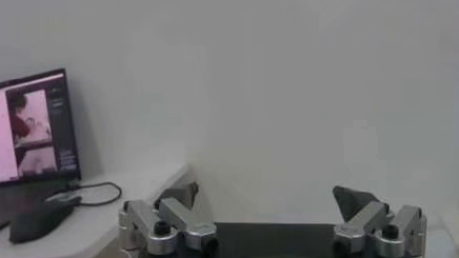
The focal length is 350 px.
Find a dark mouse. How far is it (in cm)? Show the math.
Location: (35, 223)
Edges: (10, 236), (80, 200)
Size in the image = √((80 − 10)² + (236 − 200)²) = 79 px
Physical size ≈ 12.1 cm
Depth = focal length × physical size ÷ size in the image = 350 × 12.1 ÷ 79 = 53.6 cm
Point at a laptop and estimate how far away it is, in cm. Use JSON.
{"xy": [14, 141], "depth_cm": 81.2}
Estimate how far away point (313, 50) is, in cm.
67.9
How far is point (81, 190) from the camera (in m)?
0.700
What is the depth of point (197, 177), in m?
0.762
